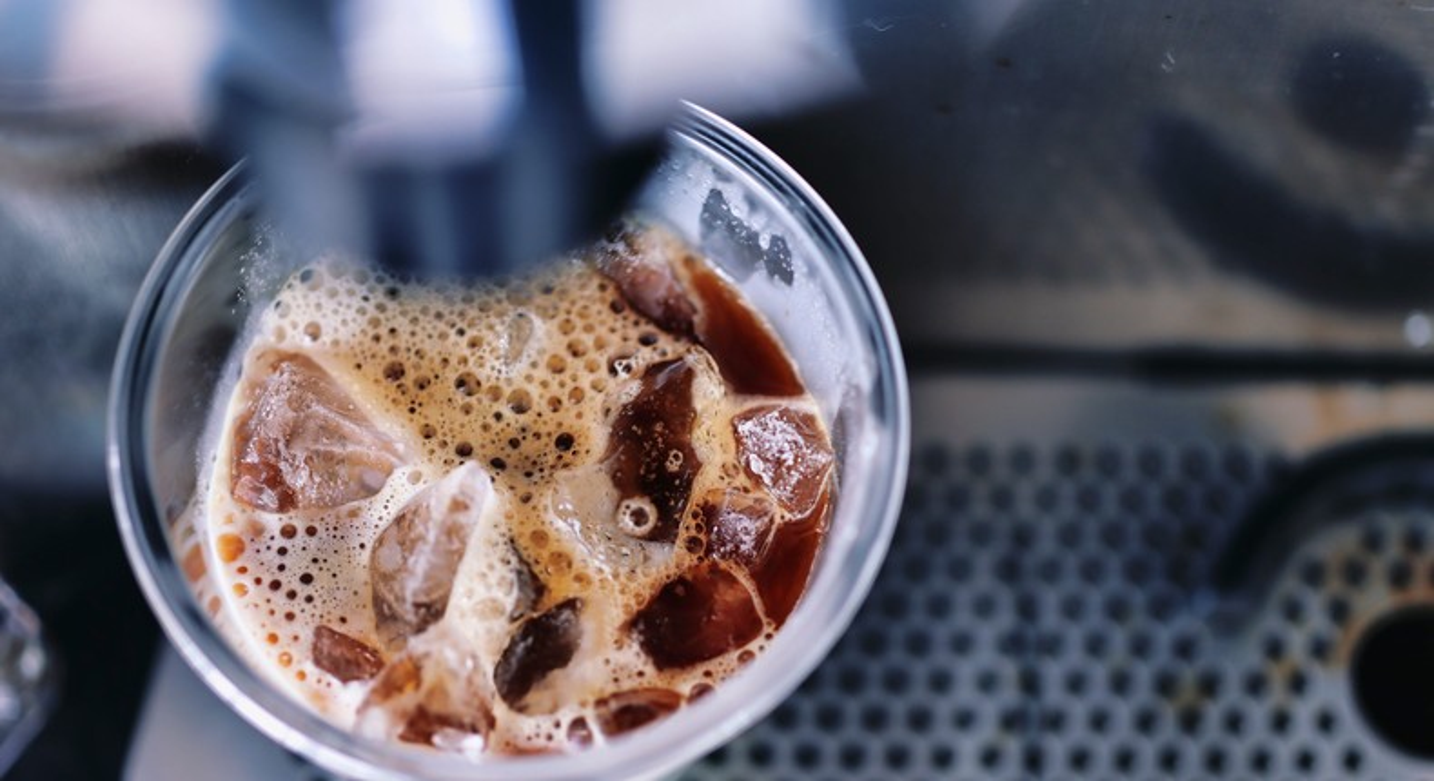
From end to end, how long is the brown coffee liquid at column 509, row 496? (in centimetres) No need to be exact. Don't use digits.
Seven centimetres.

